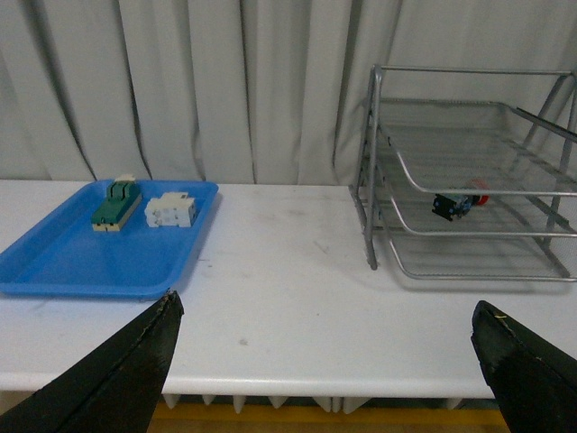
Q1. How far off is the surface at (352, 383) from whoever took this picture? (in cm) Round it. Tell me briefly.
A1. 37 cm or so.

Q2. Distance from camera: which is greater, the flat blue plastic tray @ (53, 262) or the surface at (485, 363)? Answer in a sentence.
A2. The flat blue plastic tray @ (53, 262), it's more distant.

Q3. Which one is farther, camera-wise: the surface at (408, 384) or the surface at (506, 243)? Tell me briefly.
A3. the surface at (506, 243)

Q4. Estimate the camera's range to the surface at (390, 250). (in cm) Round it. Tell me briefly.
A4. 58 cm, roughly.

Q5. Depth reading at the surface at (297, 372)? (in cm) Round it. Answer in a sentence.
A5. I'd estimate 38 cm.

Q6. Along the viewing direction, how far away is the surface at (313, 168)? (in cm) Round it. Answer in a sentence.
A6. The depth is 75 cm.

